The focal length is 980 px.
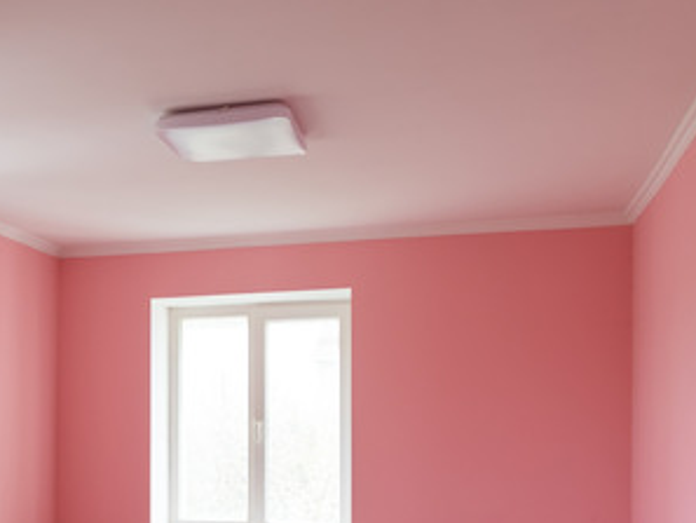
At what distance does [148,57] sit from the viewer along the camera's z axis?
9.19ft

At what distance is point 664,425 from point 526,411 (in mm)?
978

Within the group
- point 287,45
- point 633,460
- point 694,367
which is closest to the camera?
point 287,45

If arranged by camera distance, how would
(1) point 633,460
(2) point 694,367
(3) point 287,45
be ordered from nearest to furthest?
(3) point 287,45, (2) point 694,367, (1) point 633,460

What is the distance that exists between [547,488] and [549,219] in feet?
4.37

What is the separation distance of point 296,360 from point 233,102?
2641 mm

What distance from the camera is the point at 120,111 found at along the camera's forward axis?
10.6 feet

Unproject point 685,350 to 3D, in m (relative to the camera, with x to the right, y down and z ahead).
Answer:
(1.17, 0.33, 3.84)

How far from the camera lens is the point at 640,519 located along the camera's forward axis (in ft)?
15.8

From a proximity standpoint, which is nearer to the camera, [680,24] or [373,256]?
[680,24]

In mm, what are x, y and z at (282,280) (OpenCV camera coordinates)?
(-371, 105, 5460)

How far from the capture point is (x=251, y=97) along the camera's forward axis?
10.5 ft

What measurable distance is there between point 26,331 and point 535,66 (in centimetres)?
322

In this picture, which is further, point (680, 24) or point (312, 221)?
point (312, 221)

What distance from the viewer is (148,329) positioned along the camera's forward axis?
217 inches

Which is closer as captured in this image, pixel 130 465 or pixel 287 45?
pixel 287 45

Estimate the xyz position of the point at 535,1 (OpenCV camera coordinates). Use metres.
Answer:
(0.43, -0.63, 2.63)

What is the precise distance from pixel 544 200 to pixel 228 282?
1.70m

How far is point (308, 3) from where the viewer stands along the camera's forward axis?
2.53 m

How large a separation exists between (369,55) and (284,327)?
9.73 feet

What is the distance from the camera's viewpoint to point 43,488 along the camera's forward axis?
17.3ft

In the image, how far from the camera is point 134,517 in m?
5.36

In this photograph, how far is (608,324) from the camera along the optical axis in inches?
203
